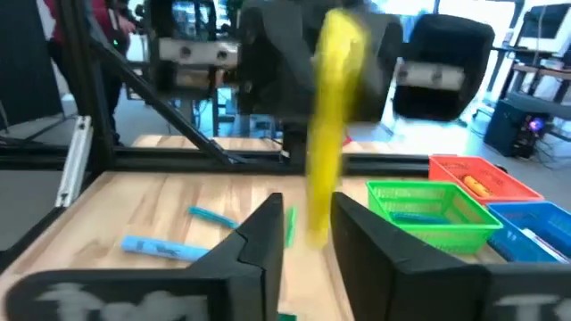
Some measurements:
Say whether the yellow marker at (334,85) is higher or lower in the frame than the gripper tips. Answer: higher
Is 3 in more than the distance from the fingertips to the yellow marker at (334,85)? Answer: yes
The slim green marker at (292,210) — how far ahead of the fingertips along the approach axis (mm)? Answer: 307 mm
